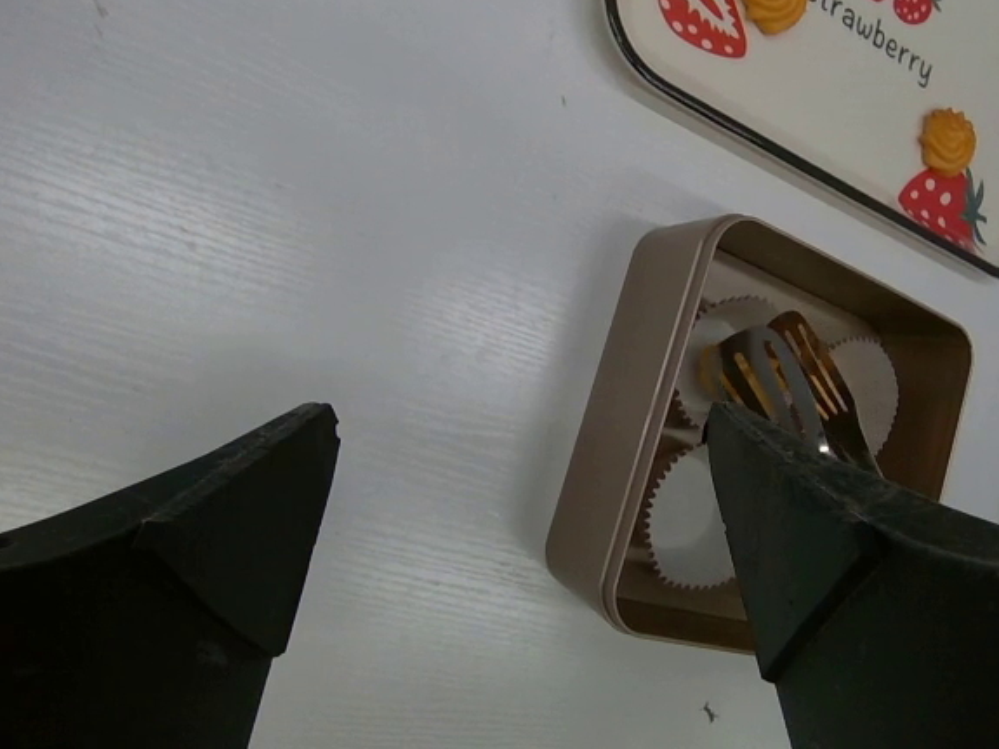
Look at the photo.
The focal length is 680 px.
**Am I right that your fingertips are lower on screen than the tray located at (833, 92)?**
Yes

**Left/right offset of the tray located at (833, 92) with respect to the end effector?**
Right: 16.7 centimetres

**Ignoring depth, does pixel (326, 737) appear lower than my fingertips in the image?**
Yes

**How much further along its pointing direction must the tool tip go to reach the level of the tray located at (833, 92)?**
Around 26.5 centimetres

